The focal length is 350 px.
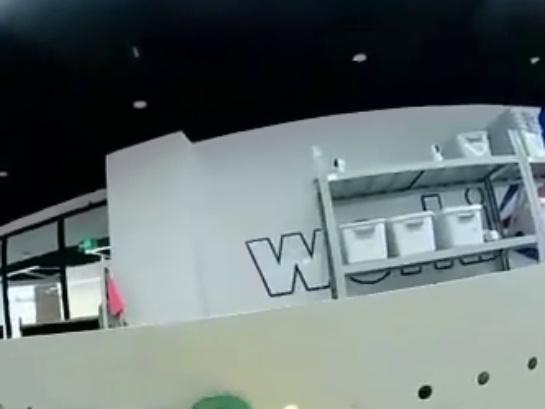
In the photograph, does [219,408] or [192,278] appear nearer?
[219,408]

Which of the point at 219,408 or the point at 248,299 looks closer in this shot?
the point at 219,408

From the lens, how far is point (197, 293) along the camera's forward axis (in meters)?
2.471

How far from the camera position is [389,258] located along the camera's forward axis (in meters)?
1.987

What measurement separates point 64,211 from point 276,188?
2.367 m

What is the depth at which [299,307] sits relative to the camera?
0.116 metres

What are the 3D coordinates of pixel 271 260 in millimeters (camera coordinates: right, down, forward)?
(-4, 421, 2613)

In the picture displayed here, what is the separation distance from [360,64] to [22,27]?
2.244m

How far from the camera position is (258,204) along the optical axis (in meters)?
2.734

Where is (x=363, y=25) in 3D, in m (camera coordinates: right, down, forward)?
(0.631, -1.214, 2.052)

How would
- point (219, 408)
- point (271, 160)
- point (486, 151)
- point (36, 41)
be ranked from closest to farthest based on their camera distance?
point (219, 408)
point (36, 41)
point (486, 151)
point (271, 160)

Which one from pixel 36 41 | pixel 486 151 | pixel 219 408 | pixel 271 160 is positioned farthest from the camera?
pixel 271 160

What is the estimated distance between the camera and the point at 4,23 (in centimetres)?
136.4

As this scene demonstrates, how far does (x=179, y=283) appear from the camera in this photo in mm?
2465

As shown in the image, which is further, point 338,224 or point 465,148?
point 338,224

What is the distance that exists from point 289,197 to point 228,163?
1.900 ft

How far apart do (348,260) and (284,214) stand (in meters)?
0.834

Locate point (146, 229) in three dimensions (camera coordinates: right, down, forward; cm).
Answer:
(-98.3, 17.5, 261.2)

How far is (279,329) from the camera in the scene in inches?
4.50

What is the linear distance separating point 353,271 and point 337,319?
6.308ft

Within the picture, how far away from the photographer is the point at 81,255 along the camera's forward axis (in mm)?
3330

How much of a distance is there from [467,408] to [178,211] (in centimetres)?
265.8

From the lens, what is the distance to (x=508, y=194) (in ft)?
8.064
